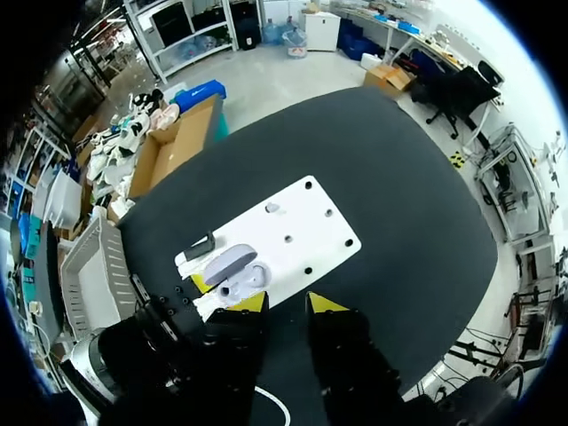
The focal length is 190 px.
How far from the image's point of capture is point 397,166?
1.133 ft

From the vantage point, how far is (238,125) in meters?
1.346

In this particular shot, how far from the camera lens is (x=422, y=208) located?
320 mm

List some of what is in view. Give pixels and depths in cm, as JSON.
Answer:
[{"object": "case", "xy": [238, 269], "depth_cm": 14.0}]

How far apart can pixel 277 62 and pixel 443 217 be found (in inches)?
93.71

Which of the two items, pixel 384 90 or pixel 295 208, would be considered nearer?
pixel 295 208

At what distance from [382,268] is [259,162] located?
0.998 feet

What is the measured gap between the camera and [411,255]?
297 mm

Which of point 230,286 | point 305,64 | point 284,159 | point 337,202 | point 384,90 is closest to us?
point 230,286

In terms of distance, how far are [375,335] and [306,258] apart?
0.192 metres

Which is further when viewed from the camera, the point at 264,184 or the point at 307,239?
the point at 264,184

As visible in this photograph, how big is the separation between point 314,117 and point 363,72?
2.138m

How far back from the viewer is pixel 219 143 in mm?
373

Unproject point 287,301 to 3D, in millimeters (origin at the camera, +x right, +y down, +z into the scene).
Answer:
(-1, 127, 284)

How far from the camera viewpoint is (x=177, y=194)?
34.3cm

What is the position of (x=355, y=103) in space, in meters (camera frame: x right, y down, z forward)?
(0.179, -0.317, 0.401)

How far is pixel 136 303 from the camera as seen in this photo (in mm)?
119

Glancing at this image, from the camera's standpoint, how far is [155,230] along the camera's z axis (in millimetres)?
324
